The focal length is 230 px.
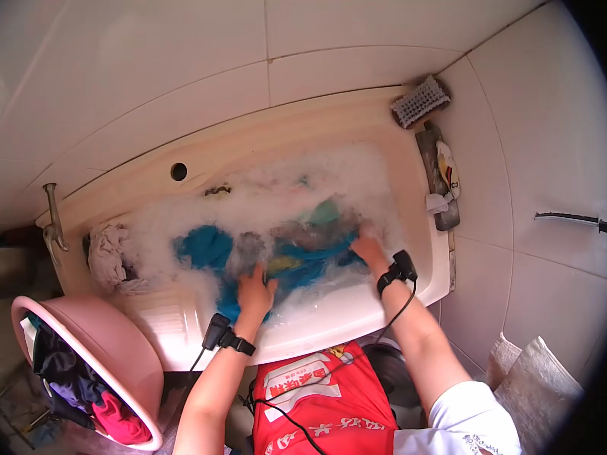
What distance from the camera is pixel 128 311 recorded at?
1.492 ft

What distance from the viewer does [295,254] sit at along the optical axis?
530 millimetres

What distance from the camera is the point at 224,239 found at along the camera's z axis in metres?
0.49

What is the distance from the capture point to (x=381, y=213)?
1.762ft

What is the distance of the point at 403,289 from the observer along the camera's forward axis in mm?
424

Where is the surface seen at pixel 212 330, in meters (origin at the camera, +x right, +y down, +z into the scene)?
(-0.156, 0.187, 0.364)

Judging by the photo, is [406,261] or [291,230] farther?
[291,230]

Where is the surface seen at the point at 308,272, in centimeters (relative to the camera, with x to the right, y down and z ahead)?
(1.4, 10.6, 54.4)

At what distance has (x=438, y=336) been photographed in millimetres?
313

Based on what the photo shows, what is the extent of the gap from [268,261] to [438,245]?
1.262ft

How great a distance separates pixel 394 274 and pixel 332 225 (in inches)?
7.12

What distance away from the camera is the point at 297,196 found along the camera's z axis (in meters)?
0.50

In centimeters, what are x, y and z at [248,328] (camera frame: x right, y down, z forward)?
(-10.0, 19.4, 40.5)

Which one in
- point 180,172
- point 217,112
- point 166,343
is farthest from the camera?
point 166,343

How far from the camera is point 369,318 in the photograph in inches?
18.17

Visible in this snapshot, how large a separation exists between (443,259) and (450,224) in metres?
0.09

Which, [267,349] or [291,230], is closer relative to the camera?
[267,349]

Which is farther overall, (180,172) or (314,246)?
(314,246)

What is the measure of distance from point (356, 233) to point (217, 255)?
31.9 centimetres

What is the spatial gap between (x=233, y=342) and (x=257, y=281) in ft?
0.50

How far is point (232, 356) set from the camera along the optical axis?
349 millimetres

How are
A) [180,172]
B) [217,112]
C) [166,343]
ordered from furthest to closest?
[166,343] > [180,172] > [217,112]

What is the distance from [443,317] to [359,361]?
274 mm
